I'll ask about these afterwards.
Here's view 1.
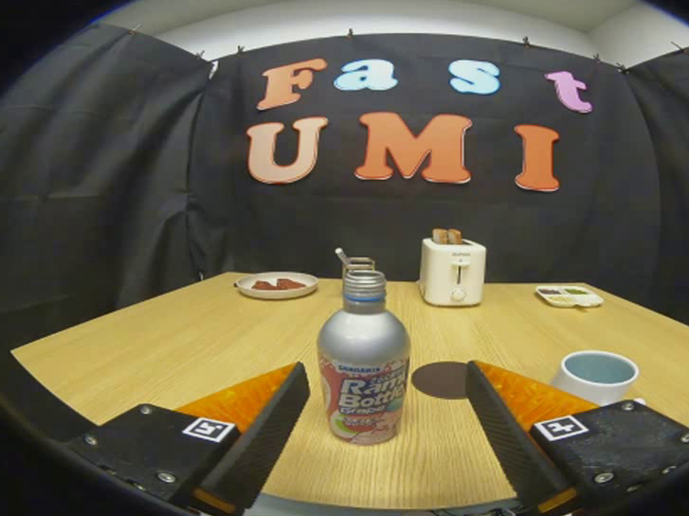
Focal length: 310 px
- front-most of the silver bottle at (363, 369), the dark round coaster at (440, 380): The silver bottle
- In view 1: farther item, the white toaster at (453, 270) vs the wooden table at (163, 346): The white toaster
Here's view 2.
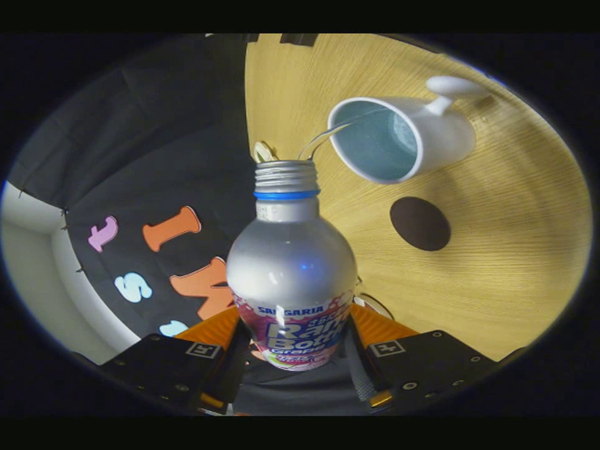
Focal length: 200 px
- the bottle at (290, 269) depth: 7.9 cm
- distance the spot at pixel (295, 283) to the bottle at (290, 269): 0.7 cm
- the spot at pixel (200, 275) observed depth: 66.0 cm
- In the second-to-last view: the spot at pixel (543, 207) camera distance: 72.5 cm
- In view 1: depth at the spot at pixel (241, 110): 90.6 cm
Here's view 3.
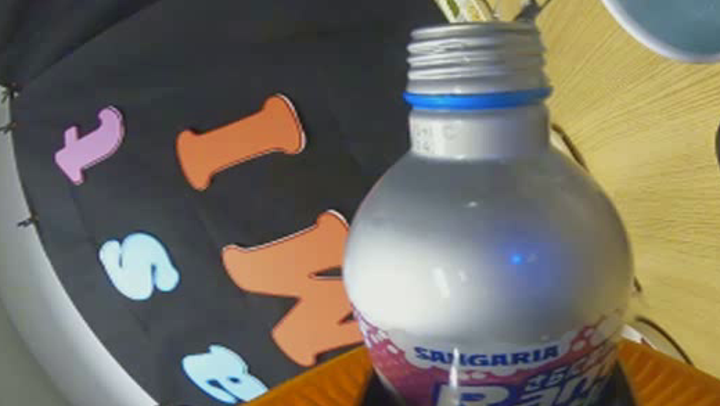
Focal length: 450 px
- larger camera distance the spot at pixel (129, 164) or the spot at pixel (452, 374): The spot at pixel (129, 164)
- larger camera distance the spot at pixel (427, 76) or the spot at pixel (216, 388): The spot at pixel (216, 388)
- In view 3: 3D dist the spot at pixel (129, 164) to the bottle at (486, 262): 85.3 cm
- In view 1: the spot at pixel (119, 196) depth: 76.3 cm
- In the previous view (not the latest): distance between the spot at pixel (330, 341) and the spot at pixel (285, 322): 4.3 cm
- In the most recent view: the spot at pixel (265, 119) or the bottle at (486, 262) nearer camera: The bottle at (486, 262)
